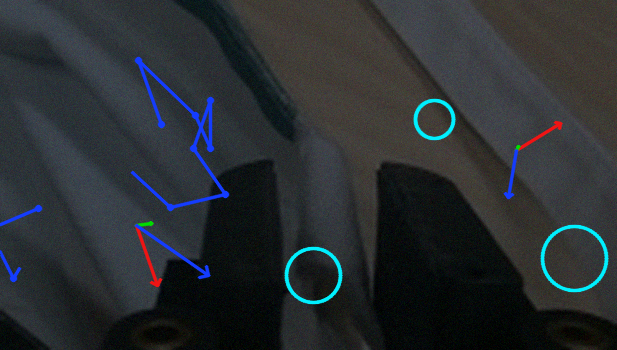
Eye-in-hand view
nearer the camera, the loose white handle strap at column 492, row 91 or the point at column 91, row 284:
the point at column 91, row 284
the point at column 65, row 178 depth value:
165 millimeters
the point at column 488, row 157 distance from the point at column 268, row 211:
151 millimeters
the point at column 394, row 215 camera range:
93 millimeters
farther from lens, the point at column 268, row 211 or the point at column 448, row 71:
the point at column 448, row 71
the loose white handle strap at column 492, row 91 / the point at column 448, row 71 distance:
15 millimeters
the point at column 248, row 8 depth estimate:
236 millimeters
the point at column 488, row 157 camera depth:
229 millimeters
